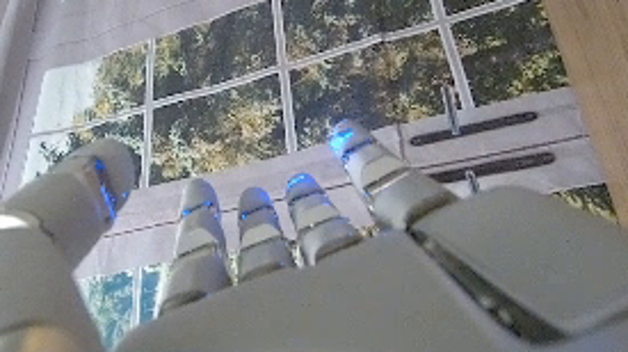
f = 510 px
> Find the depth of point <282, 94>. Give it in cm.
around 62.4 centimeters
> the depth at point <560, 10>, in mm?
around 534 millimeters
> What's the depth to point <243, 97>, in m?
around 0.638 meters
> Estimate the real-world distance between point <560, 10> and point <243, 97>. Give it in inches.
around 13.8 inches
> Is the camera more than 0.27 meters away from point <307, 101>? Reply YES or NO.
YES
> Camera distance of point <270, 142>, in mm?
around 602 millimeters
